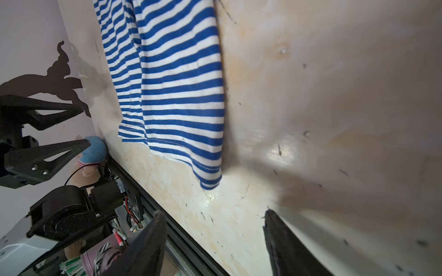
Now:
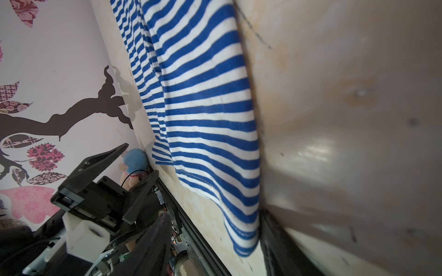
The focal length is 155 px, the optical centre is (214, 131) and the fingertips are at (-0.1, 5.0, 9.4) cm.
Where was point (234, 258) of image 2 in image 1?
[197, 218]
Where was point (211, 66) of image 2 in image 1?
[191, 36]
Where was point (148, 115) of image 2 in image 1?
[117, 92]
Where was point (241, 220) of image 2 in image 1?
[208, 159]
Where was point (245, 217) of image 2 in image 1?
[211, 155]
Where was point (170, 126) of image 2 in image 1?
[146, 95]
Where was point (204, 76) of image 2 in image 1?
[183, 45]
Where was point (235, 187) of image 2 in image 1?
[204, 136]
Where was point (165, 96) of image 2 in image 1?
[142, 66]
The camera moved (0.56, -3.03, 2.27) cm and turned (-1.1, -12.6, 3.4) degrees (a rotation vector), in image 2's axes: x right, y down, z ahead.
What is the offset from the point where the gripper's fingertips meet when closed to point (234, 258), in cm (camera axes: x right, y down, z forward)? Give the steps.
Match in image 1: (197, 218)
Lens distortion: small
With the camera's turn undone = (197, 218) rotated by (1.1, 12.6, -3.4) degrees = (236, 214)
Disparity in y = 214 - 258 = -44 px
Pixels from centre = 214 - 131 = 83 px
Depth = (focal length * move down - pixels from centre * move ahead) / disparity = (155 * (-3.03) - 83 * 2.27) / (-44) = (-469.65 - 188.41) / (-44) = -658.06 / (-44) = 15.0 cm
Right of the camera ≈ 1.9 cm
Down from the camera ≈ 11.6 cm
Offset = (right, down, depth) - fingertips = (1.9, 11.6, 15.0) - (-0.1, 5.0, 9.4) = (2.0, 6.6, 5.6) cm
Between the fingers? no
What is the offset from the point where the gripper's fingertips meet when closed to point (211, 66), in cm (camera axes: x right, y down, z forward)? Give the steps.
Match in image 1: (191, 36)
Lens distortion: small, but non-square pixels can throw off triangulation
Depth ≈ 8.3 cm
Right of the camera ≈ -0.2 cm
Down from the camera ≈ -3.3 cm
Offset = (right, down, depth) - fingertips = (-0.2, -3.3, 8.3) - (-0.1, 5.0, 9.4) = (-0.1, -8.3, -1.1) cm
Between the fingers? no
